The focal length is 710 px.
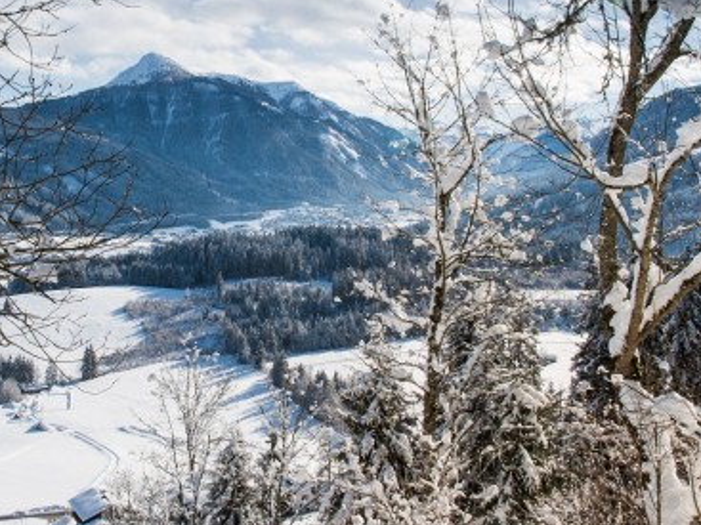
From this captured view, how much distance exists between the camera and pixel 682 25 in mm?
4502

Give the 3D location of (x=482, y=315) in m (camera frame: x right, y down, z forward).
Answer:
(1.96, 0.80, 11.10)

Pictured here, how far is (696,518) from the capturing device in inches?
216

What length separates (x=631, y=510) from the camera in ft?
22.8

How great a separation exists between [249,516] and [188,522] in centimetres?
186

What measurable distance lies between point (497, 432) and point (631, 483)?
6712 millimetres

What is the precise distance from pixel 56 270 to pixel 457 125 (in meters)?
7.23

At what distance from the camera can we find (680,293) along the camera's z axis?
15.6 ft

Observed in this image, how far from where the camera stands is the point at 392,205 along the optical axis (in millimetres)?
10129

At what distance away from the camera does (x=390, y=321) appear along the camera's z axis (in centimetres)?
954

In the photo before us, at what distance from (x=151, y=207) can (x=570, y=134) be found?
258 cm

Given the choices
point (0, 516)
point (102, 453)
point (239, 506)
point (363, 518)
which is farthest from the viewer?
point (102, 453)

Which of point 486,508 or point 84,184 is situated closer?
point 84,184

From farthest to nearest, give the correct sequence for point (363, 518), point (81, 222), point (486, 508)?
point (486, 508) → point (363, 518) → point (81, 222)

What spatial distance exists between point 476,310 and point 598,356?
12610 millimetres

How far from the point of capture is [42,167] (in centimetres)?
297

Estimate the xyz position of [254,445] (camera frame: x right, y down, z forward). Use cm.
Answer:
(-297, 562, 2175)

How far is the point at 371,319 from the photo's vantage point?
34.9 ft

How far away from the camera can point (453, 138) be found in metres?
10.1

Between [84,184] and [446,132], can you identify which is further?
[446,132]

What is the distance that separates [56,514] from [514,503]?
4348cm

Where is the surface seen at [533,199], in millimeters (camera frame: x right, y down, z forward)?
(1648, -582, 6682)

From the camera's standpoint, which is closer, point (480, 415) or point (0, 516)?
point (480, 415)
